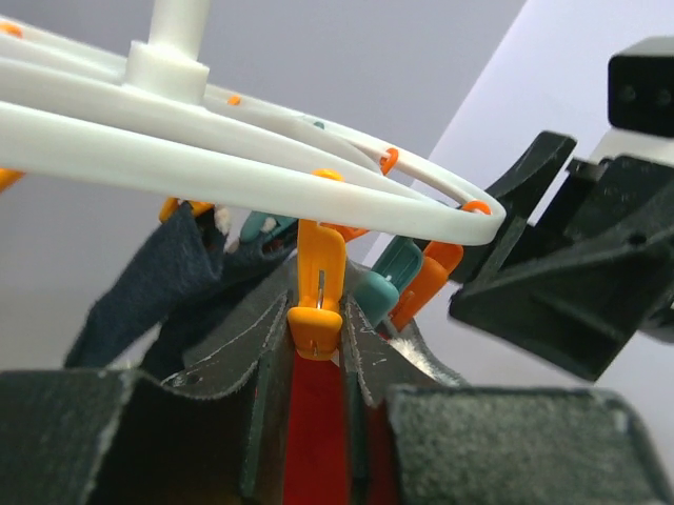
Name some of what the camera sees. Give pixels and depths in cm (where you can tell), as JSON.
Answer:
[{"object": "red sock", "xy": [314, 421]}, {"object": "orange clip", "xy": [316, 310], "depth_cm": 13.1}]

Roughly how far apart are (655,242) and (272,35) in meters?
0.47

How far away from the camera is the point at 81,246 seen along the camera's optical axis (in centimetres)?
45.9

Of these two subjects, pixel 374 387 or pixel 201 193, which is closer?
pixel 374 387

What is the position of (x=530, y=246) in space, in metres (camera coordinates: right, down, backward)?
(0.111, -0.005, -0.235)

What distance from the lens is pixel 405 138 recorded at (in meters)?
0.77

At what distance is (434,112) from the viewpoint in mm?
780

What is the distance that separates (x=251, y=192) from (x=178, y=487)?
0.07 meters

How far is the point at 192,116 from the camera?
12.6cm

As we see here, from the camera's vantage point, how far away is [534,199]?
0.749ft

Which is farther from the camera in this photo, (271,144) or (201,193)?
(271,144)

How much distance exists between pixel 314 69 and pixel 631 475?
595mm

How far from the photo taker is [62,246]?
446mm

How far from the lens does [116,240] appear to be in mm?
481

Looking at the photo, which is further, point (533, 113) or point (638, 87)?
point (533, 113)

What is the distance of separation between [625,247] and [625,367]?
0.64 m

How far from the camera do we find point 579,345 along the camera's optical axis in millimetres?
185

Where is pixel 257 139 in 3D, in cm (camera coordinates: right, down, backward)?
(-2.5, -3.8, -13.5)
